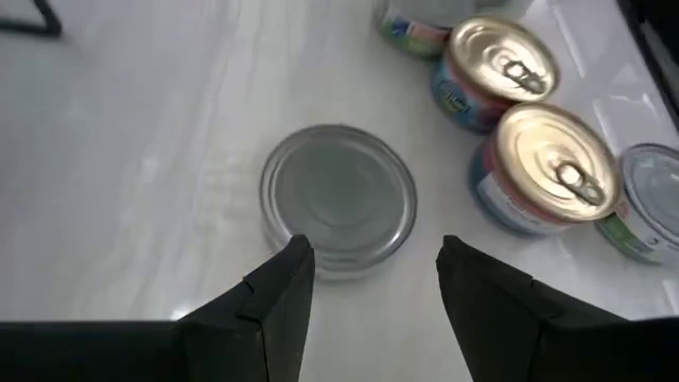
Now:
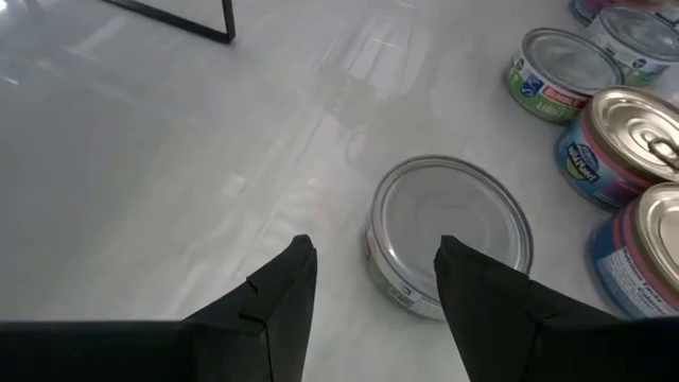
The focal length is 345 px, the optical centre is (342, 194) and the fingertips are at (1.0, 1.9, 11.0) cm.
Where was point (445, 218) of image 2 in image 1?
[332, 187]
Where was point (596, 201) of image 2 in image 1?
[470, 129]
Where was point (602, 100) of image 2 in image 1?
[460, 32]
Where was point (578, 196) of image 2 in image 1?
[456, 128]
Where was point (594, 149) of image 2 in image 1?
[460, 82]
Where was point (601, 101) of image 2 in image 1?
[459, 34]
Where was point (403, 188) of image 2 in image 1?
[288, 168]
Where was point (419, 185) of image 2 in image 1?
[304, 160]
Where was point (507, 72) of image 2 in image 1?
[377, 15]
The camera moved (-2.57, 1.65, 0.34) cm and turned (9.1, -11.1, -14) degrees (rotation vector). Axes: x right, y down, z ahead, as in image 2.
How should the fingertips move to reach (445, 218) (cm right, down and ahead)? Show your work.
In image 1: (332, 187)
Lens distortion: small
With the camera's turn undone = (332, 187) rotated by (-9.1, 11.1, 14) degrees = (394, 248)
Parallax in x = 394 - 445 = -51 px
Pixels from centre = 394 - 342 = 52 px
Depth = (focal length * move right - pixels from centre * move ahead) / parallax = (345 * (-2.57) - 52 * 0.34) / (-51) = (-886.65 - 17.68) / (-51) = -904.33 / (-51) = 17.7 cm
Right of the camera = (x - centre x) * depth / focal length = (445 - 342) * 17.7 / 345 = 5.3 cm
Down from the camera = (y - centre y) * depth / focal length = (218 - 194) * 17.7 / 345 = 1.2 cm
Offset = (right, down, depth) - fingertips = (5.3, 1.2, 17.7) - (1.0, 1.9, 11.0) = (4.3, -0.7, 6.7) cm
Is that point where the fingertips would close? no
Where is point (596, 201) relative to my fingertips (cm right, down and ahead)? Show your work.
In image 1: (470, 129)
Lens distortion: small, but there's too little parallax to triangulate reliably
Depth by eye: about 24.0 cm
Right of the camera: about 17.9 cm
Down from the camera: about 0.5 cm
Offset = (right, down, depth) - fingertips = (17.9, 0.5, 24.0) - (1.0, 1.9, 11.0) = (16.9, -1.4, 13.0) cm
Is that point where the fingertips would close? no
